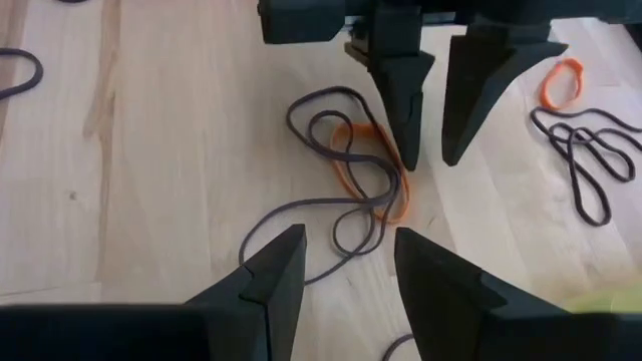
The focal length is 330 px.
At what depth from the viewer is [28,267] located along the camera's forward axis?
14.0cm

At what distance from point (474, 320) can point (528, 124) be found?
0.246 m

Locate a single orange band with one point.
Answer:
[562, 79]

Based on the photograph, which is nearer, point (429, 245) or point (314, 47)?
point (429, 245)

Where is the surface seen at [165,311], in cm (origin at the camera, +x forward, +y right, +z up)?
(3.5, -1.7, -1.4)

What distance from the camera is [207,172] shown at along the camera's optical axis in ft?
0.579

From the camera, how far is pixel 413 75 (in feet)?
0.512

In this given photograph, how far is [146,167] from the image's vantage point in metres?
0.170

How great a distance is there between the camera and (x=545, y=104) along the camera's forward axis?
10.64 inches

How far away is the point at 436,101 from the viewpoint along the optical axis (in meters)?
0.242

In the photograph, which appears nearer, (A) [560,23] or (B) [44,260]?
(B) [44,260]

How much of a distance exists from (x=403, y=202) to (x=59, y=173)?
184 millimetres

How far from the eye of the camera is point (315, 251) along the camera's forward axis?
175mm

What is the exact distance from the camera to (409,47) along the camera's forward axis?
0.149 m

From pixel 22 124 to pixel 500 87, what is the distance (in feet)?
0.799

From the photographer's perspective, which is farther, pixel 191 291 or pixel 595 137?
pixel 595 137

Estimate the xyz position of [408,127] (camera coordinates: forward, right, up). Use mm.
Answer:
(175, 45, 29)

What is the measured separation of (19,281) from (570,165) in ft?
1.122
